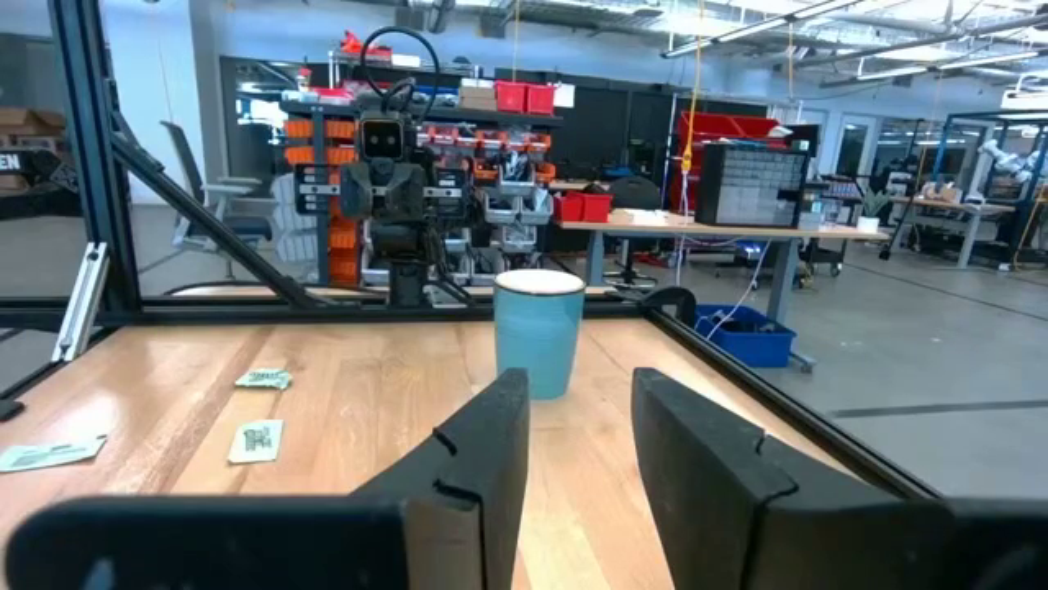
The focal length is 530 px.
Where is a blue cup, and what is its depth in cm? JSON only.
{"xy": [541, 295], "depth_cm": 49.7}
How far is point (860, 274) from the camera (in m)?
5.00
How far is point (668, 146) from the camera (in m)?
4.54
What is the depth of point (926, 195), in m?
4.88
